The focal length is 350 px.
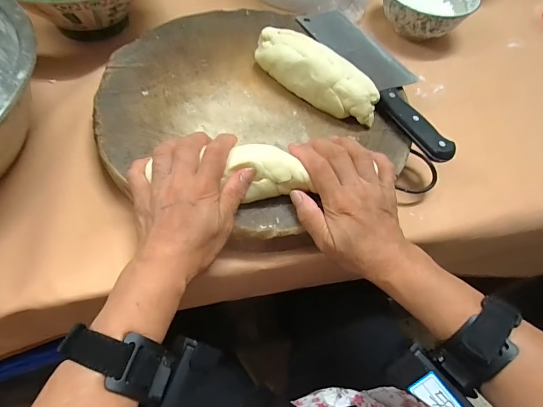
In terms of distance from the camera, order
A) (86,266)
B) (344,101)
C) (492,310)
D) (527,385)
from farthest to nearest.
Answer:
1. (344,101)
2. (86,266)
3. (492,310)
4. (527,385)

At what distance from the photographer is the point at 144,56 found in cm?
42.3

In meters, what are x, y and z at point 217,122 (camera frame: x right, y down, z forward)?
(-0.058, -0.088, 0.378)

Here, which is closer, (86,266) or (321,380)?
(86,266)

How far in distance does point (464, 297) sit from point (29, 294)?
1.211ft

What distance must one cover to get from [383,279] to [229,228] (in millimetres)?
138

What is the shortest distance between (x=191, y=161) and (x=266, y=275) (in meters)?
0.133

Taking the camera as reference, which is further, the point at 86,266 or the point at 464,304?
the point at 86,266

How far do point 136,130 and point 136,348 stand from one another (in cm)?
22.5

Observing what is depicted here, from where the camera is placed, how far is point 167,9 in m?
0.559

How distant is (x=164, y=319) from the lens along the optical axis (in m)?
0.252

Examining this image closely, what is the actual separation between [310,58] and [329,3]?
24.0 cm

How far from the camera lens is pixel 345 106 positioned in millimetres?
374

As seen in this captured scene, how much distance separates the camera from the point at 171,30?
1.489 ft

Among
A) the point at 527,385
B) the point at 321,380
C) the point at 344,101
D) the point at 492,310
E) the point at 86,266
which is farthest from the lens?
the point at 321,380

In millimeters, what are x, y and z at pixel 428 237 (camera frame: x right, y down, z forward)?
(170, 37, 374)

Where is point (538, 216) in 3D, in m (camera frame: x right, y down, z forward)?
(0.298, 0.014, 0.387)

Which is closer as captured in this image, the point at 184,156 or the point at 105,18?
the point at 184,156

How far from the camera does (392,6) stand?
1.686ft

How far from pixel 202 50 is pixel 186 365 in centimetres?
36.5

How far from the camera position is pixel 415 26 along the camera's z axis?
511 millimetres

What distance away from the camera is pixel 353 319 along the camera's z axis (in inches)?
17.74

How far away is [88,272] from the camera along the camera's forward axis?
12.68 inches
